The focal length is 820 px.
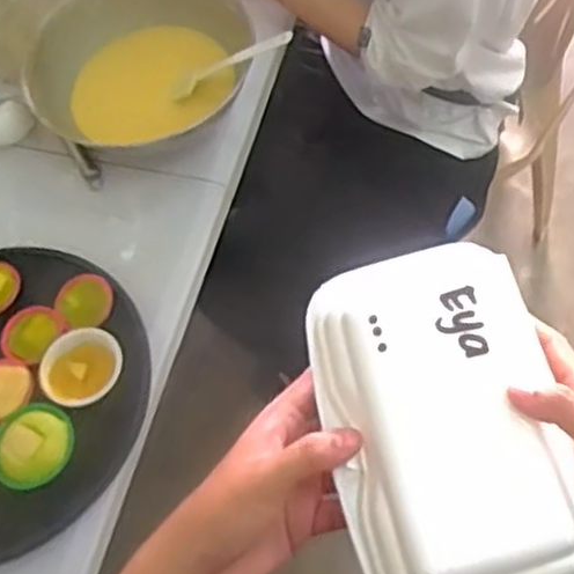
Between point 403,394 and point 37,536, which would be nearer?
point 403,394

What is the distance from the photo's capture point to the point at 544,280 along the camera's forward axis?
142.1 centimetres

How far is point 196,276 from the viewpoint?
32.43 inches

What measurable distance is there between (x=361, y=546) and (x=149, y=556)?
103 mm

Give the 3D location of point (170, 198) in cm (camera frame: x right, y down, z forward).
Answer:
(-11.8, -9.1, 84.8)

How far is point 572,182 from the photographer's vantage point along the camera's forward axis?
4.818 ft

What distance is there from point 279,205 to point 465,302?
71.6 cm

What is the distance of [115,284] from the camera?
31.07 inches

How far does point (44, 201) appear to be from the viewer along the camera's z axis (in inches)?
33.79

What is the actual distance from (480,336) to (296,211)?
28.61 inches

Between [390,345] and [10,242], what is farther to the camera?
[10,242]

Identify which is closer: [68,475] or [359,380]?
[359,380]

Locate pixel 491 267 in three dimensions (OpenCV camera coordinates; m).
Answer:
(0.111, -0.010, 0.441)

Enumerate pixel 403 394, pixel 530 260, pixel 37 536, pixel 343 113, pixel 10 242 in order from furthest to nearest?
pixel 530 260 → pixel 343 113 → pixel 10 242 → pixel 37 536 → pixel 403 394

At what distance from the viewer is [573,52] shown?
1.085 metres

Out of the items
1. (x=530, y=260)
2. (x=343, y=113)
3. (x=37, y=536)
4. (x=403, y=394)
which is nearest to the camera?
(x=403, y=394)

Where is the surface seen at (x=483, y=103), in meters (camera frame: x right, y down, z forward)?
(0.251, -0.234, 1.019)

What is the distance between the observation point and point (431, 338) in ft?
1.386

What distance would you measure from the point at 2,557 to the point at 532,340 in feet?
1.649

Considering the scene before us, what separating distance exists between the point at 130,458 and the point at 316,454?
36.6 centimetres

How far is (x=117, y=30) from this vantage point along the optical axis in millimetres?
842

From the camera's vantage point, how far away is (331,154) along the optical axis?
3.661 feet

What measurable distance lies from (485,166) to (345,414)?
0.740 m
